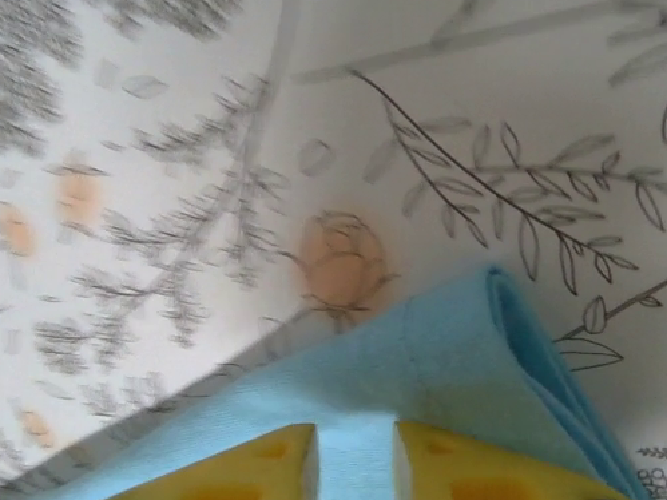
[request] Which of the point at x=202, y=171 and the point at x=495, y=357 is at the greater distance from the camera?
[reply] The point at x=202, y=171.
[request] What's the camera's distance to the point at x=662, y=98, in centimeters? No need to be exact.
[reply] 7cm.
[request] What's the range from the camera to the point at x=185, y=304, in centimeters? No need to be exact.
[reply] 12cm.
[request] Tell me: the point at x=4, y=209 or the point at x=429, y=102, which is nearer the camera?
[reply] The point at x=429, y=102.
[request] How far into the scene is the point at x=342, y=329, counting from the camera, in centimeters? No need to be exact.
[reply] 10cm.
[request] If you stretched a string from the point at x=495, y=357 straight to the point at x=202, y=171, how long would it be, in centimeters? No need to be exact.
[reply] 6cm.
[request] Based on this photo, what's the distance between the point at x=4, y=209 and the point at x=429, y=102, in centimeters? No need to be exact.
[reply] 11cm.
